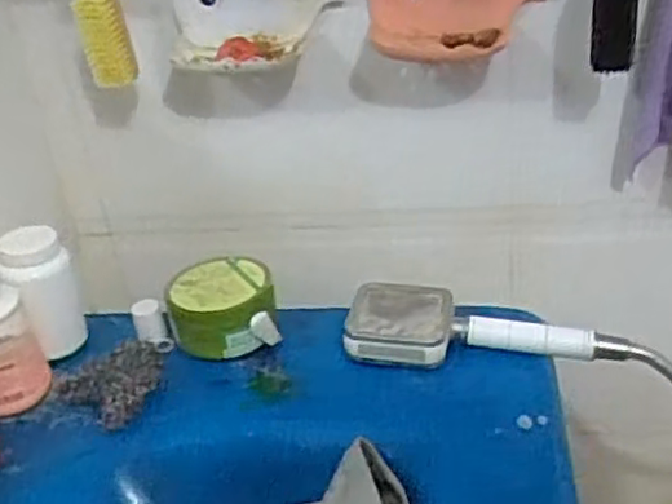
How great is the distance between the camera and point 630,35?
739 mm

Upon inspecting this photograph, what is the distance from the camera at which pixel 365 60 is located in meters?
0.817

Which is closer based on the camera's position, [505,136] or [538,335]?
[538,335]

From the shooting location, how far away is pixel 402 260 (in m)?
0.910

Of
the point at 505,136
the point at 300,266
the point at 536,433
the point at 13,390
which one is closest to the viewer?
the point at 536,433

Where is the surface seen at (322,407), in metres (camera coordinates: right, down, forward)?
(-0.011, 0.135, 0.749)

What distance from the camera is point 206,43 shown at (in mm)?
831

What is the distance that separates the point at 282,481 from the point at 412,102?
0.376 metres

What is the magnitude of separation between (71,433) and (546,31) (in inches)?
21.36

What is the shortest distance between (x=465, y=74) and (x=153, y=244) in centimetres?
39.4

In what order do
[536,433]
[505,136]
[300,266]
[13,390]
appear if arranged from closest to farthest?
1. [536,433]
2. [13,390]
3. [505,136]
4. [300,266]

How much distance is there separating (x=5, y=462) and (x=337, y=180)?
405 millimetres

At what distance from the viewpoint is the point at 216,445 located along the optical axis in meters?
0.736

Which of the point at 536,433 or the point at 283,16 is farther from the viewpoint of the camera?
the point at 283,16

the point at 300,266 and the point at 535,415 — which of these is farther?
the point at 300,266

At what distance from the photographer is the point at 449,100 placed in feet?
2.741

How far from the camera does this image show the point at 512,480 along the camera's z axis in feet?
2.132

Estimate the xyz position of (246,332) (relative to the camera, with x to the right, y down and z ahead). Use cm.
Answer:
(-8.2, 7.4, 78.9)

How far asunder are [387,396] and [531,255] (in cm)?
24.6

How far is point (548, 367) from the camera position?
2.410ft

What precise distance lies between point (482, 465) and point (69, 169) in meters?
0.518

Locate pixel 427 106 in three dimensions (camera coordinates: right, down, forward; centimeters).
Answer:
(8.9, -14.2, 83.6)

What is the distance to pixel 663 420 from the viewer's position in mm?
962
